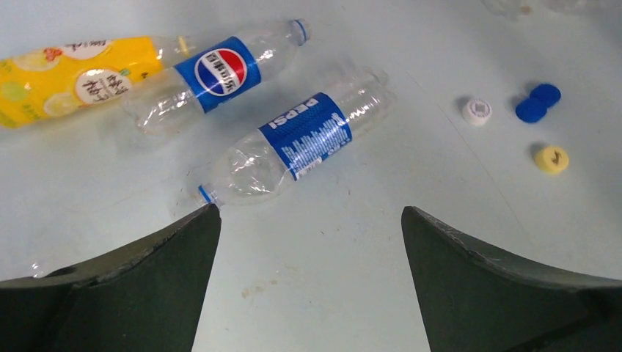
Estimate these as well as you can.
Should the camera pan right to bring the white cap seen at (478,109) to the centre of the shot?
Yes
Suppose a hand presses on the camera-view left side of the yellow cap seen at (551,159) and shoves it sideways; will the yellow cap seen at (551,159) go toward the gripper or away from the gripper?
Away from the gripper
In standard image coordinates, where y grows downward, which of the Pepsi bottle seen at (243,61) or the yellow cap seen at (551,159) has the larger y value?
The yellow cap
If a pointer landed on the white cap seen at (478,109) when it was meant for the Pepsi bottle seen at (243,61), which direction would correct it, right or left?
Left
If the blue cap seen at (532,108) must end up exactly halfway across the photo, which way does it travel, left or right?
Left
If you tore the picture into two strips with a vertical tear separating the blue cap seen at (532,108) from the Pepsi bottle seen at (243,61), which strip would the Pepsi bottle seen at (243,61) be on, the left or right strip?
Left
